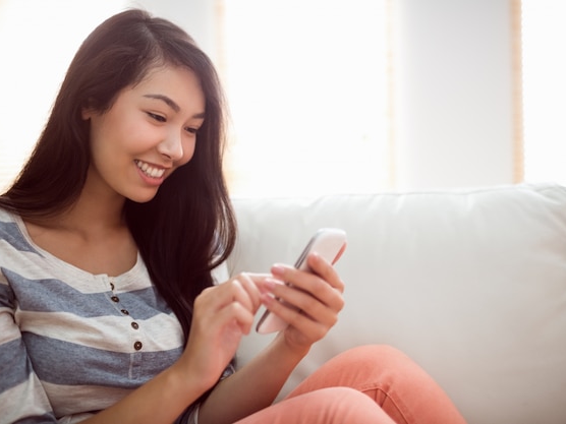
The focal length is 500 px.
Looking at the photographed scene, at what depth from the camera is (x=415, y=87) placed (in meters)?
2.71

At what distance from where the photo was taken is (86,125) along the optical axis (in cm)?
92

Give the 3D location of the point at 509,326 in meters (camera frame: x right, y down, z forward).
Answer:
(0.45, 0.23, 0.99)

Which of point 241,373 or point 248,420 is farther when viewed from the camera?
point 241,373

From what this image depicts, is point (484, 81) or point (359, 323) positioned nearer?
point (359, 323)

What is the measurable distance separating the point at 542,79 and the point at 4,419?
112 inches

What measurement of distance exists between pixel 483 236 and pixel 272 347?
1.68ft

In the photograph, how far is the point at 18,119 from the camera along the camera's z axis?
2971 mm

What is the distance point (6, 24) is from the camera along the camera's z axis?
2.93 meters

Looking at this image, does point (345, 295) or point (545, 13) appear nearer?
point (345, 295)

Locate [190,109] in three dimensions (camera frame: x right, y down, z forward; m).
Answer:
(-0.17, -0.19, 0.91)

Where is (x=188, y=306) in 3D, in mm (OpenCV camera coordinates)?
(-179, 180, 948)

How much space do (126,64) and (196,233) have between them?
365 mm

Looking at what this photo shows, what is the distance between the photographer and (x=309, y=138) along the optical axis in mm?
2809

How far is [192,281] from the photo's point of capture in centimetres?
101

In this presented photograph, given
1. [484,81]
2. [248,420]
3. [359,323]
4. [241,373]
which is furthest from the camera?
[484,81]

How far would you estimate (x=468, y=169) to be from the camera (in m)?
2.69

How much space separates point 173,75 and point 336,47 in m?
2.08

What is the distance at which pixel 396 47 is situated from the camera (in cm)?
275

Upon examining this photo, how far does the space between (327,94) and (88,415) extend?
2.31 metres

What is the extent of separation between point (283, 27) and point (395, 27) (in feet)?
2.04

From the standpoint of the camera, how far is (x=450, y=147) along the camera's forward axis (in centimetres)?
269

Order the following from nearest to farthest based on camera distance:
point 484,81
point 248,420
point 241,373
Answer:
point 248,420
point 241,373
point 484,81
